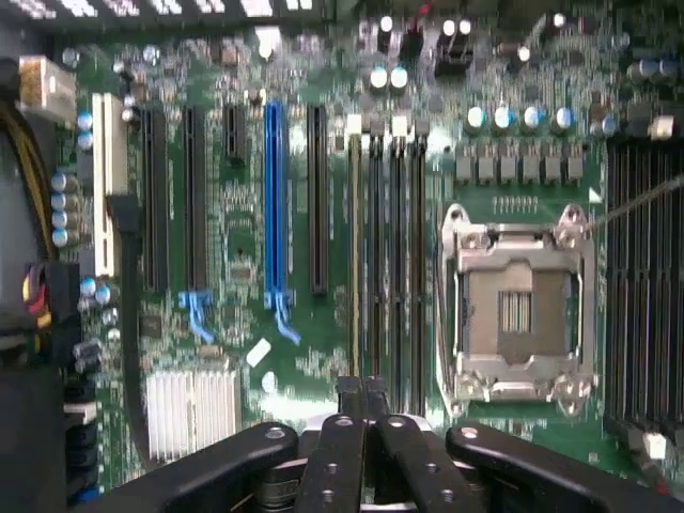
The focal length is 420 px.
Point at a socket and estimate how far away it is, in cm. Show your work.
Location: (518, 305)
Edges: (517, 223), (520, 400)
Size in the image = √((520 - 517)² + (400 - 223)²) = 177 px
True size ≈ 8.5 cm
Distance from the camera = focal length × true size / size in the image = 420 × 8.5 / 177 = 20.2 cm
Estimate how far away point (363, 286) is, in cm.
20.7
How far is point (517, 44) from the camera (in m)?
0.200
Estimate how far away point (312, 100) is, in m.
0.208
